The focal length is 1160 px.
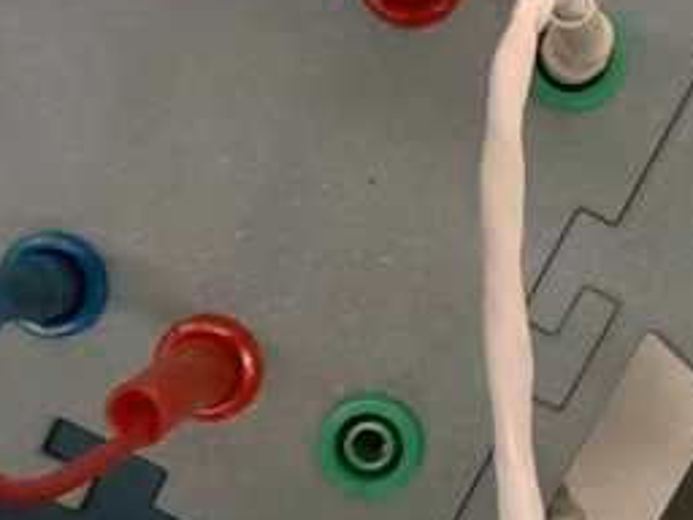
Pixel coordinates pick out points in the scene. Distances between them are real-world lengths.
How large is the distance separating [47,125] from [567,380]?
74 mm

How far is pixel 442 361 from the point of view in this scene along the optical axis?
0.498 ft

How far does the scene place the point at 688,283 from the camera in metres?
0.15

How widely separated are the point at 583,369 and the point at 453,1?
0.05 metres

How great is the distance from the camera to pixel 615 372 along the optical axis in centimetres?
14.9

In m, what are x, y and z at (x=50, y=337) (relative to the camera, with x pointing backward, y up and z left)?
(-0.157, -0.011, 0.038)

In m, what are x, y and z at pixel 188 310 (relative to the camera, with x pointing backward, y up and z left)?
(-0.155, -0.007, 0.020)

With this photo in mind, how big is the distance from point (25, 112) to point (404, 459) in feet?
0.21

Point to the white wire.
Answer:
[523, 348]

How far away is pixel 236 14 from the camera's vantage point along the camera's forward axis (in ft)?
0.50

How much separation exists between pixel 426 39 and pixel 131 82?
3.8 cm

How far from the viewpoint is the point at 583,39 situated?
0.432 ft

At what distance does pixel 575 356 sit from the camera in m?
0.15

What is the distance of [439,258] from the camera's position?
0.15 meters

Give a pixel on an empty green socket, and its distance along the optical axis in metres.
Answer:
(366, 442), 0.154 metres

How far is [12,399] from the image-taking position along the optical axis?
6.24 inches
